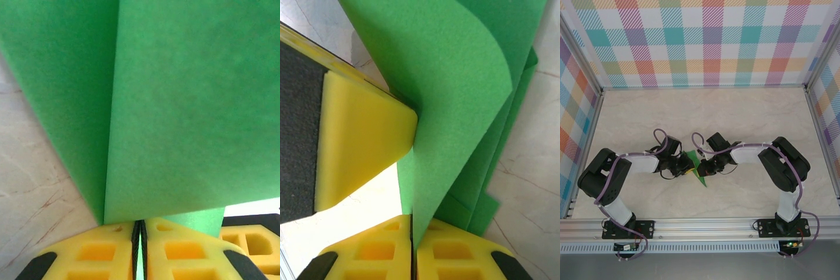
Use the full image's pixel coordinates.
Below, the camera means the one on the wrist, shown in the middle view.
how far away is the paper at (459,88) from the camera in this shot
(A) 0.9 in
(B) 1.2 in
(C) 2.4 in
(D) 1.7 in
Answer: (C)
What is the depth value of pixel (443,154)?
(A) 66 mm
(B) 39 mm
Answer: (A)
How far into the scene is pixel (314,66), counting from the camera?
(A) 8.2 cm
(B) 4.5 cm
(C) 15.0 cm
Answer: (B)
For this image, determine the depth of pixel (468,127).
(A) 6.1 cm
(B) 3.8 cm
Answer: (A)
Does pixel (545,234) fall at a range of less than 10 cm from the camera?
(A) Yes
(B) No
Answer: (A)
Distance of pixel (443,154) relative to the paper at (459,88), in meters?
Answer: 0.019 m
